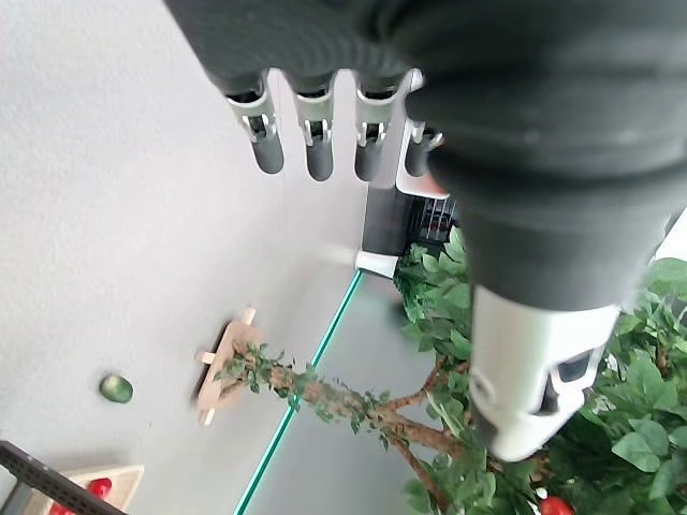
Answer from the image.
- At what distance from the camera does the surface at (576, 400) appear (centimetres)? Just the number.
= 7.7
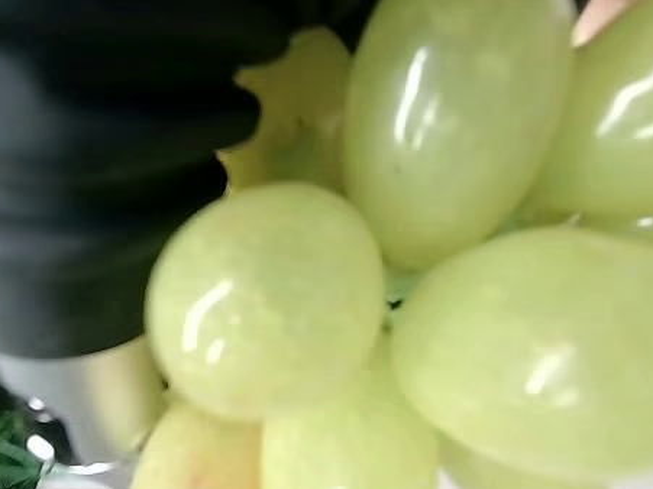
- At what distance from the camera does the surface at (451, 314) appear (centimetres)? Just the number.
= 5.9
